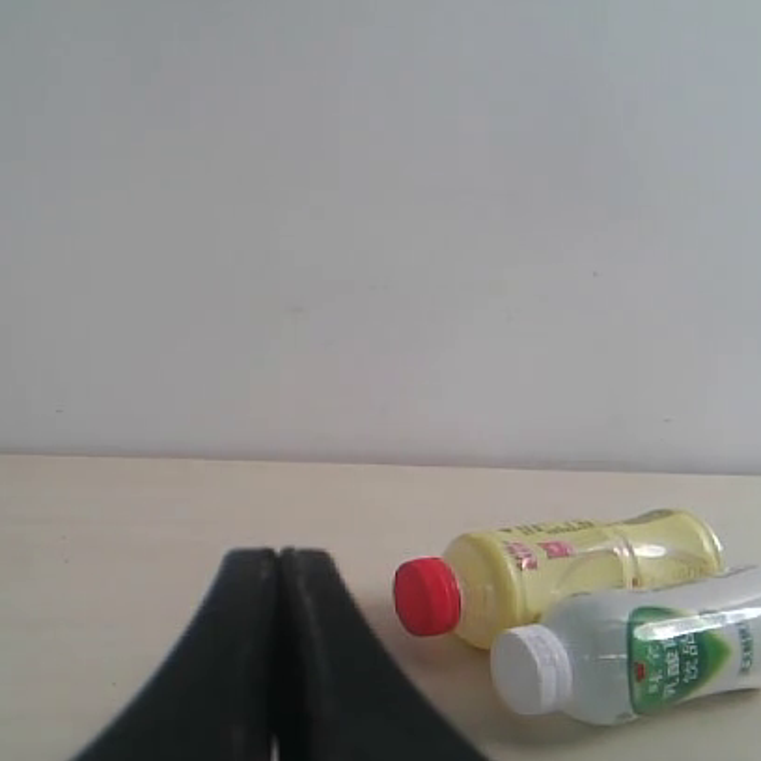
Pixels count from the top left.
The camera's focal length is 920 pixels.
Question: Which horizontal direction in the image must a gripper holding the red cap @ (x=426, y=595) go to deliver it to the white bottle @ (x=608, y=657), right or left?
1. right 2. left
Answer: 1.

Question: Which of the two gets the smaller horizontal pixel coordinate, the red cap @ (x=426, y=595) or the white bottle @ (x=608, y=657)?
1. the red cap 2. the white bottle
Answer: 1.

